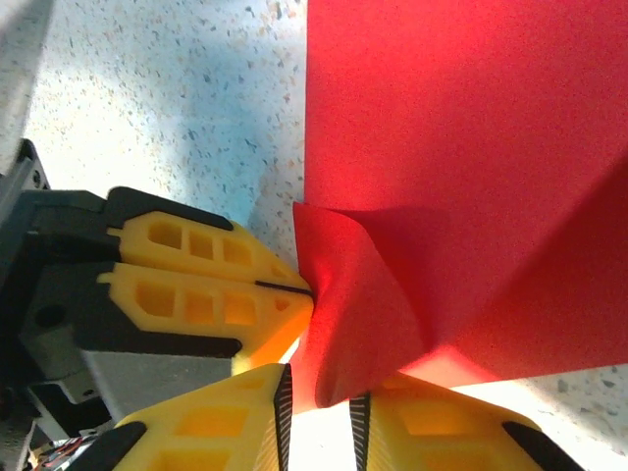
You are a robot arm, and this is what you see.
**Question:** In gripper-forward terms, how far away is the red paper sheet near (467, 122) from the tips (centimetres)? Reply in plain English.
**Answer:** The red paper sheet near (467, 122) lies ahead of the gripper tips, along the gripper axis, by 1.6 centimetres.

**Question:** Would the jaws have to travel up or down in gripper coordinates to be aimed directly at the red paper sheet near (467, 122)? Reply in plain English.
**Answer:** To aim directly at the red paper sheet near (467, 122), the end effector must shift, in its own frame, up.

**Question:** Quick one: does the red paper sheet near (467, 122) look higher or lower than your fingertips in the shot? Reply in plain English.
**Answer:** In the shot, the red paper sheet near (467, 122) appears higher than the fingertips.

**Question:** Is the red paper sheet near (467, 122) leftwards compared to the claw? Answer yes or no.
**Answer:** no

